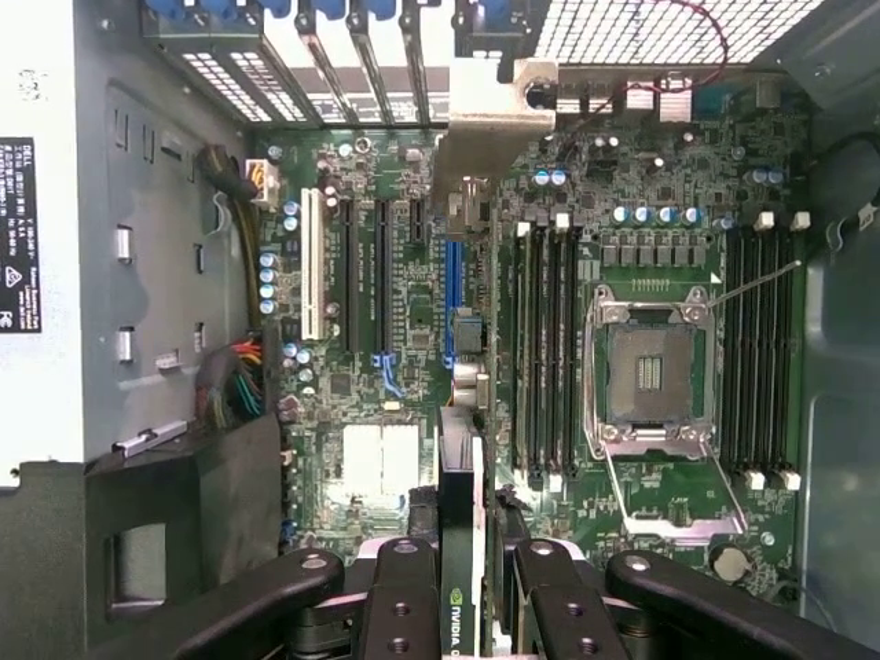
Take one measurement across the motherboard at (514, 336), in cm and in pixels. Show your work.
Real size ≈ 30.7 cm
Opposite edges: (281, 330), (799, 345)
Size in pixels = √((799 - 281)² + (345 - 330)²) = 518 px
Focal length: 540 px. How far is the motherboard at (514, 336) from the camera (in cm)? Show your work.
Depth = focal length × real size / size in pixels = 540 × 30.7 / 518 = 32.0 cm
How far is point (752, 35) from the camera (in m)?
0.247
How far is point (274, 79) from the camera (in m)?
0.252
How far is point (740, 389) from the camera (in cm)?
31.9
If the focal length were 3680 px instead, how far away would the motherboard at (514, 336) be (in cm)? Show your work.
Depth = focal length × real size / size in pixels = 3680 × 30.7 / 518 = 218.1 cm
